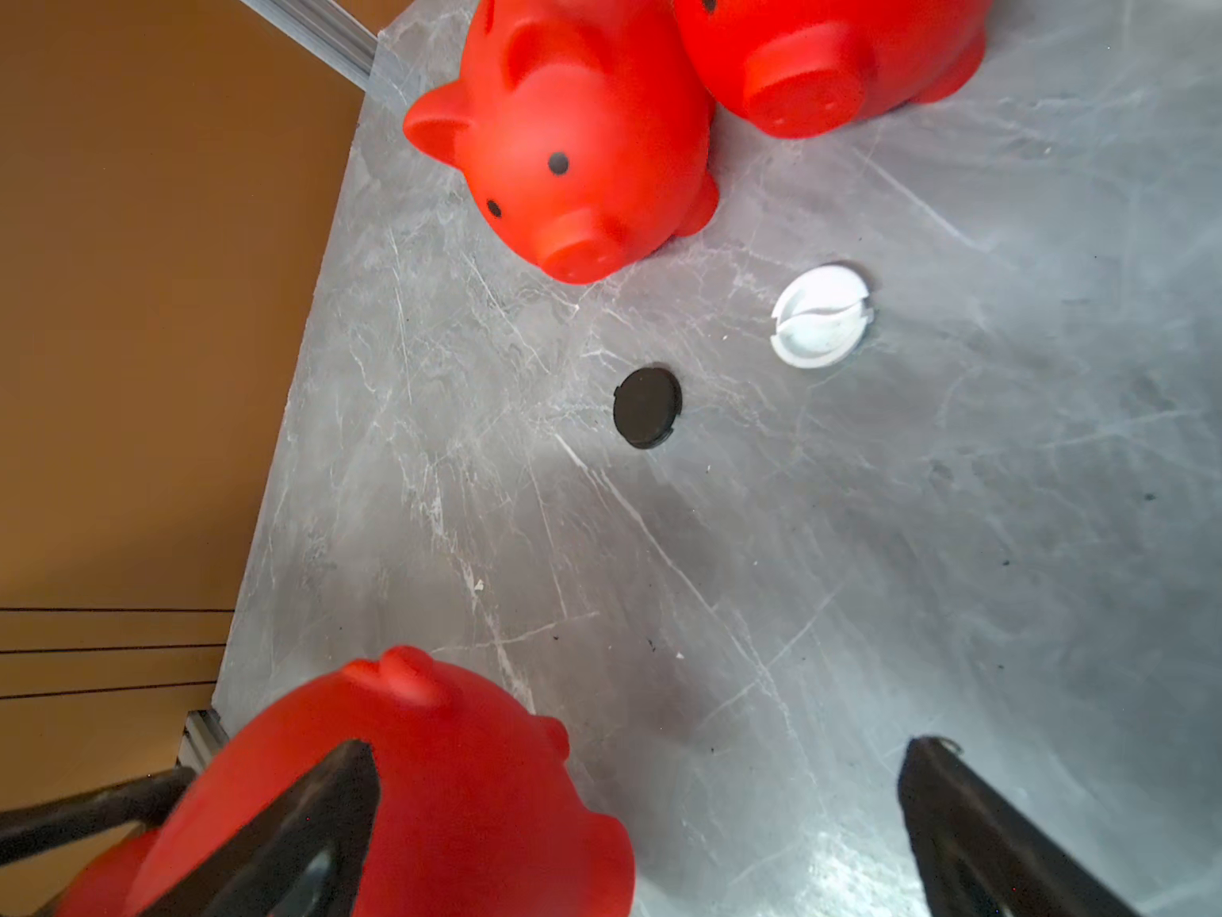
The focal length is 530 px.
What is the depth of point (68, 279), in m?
0.476
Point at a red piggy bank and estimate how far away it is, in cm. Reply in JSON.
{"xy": [572, 120], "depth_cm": 18.0}
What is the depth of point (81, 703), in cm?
51.2
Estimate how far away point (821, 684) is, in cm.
17.5
